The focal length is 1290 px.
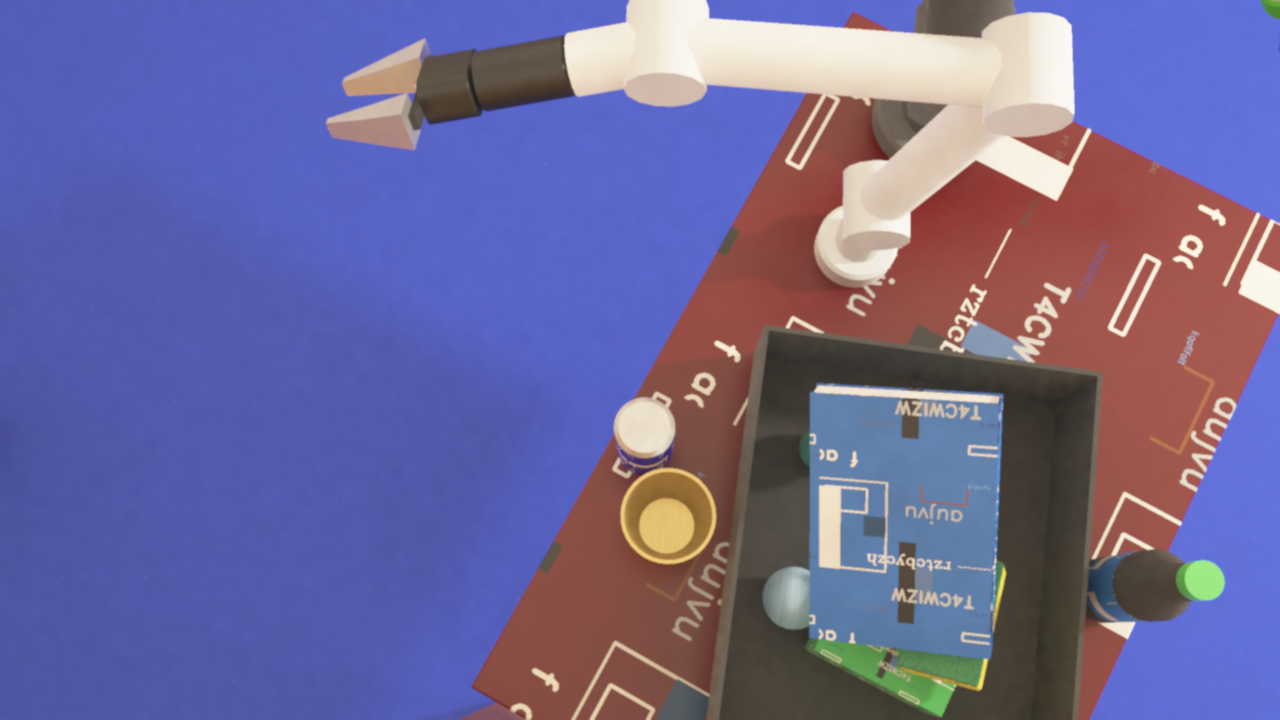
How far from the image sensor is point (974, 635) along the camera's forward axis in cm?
106.3

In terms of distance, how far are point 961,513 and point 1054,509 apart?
20.7cm

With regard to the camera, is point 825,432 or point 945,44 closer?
point 945,44

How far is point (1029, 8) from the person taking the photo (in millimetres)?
2028

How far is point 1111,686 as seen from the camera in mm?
1811

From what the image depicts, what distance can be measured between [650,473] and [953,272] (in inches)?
15.16

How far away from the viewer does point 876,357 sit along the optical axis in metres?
1.184

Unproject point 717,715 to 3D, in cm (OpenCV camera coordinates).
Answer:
(6.5, 29.7, 107.4)

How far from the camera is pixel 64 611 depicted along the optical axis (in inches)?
72.55

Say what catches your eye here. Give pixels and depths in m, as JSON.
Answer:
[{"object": "bottle", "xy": [1147, 586], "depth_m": 1.048}, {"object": "can", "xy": [644, 435], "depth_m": 1.110}]

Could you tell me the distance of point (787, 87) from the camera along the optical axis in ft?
2.975

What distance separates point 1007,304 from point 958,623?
1.165 ft

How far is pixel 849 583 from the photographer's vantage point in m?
1.088

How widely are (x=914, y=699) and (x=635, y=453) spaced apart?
12.74 inches

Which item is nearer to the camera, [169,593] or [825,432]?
[825,432]

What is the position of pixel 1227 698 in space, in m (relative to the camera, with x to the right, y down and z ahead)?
(0.825, 0.475, 1.807)

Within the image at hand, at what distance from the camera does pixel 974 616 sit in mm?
1059

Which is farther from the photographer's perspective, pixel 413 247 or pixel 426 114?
pixel 413 247
